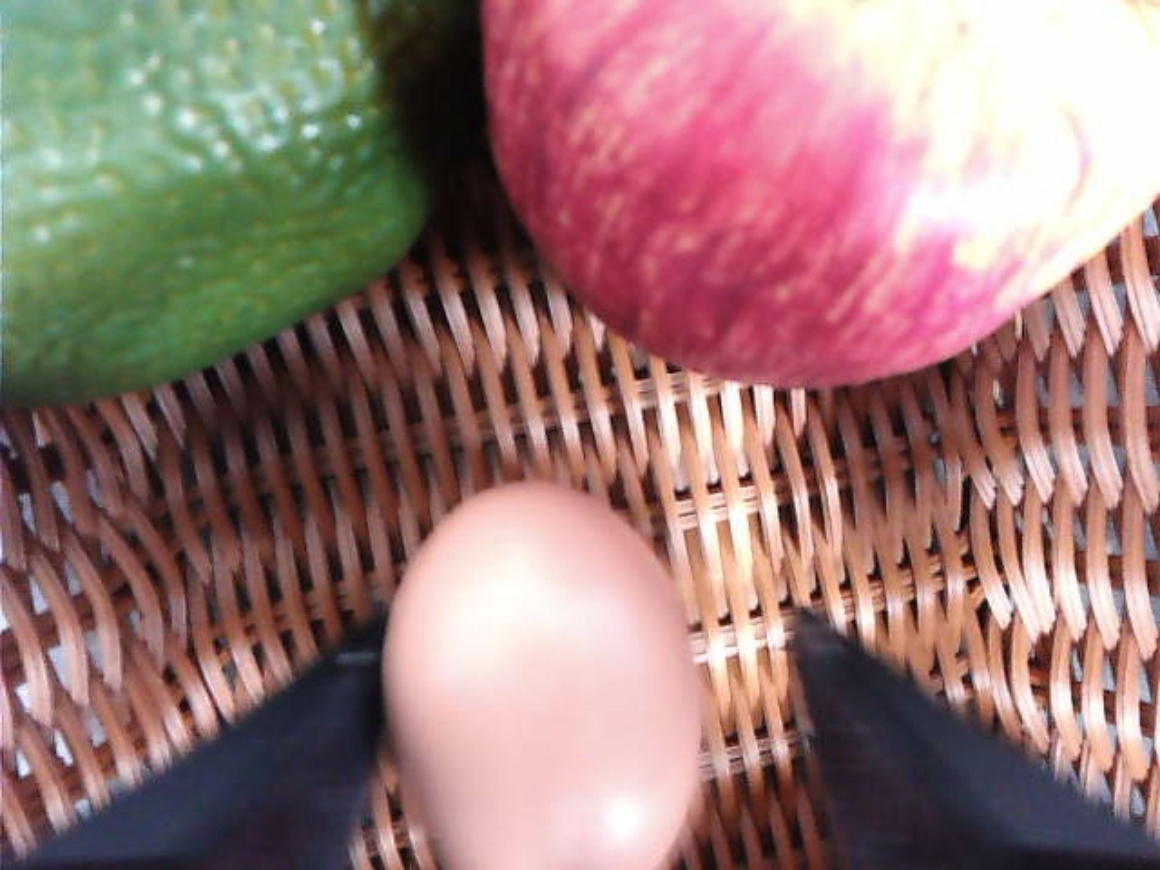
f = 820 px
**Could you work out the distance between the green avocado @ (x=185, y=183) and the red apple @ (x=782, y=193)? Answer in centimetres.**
5.6 centimetres

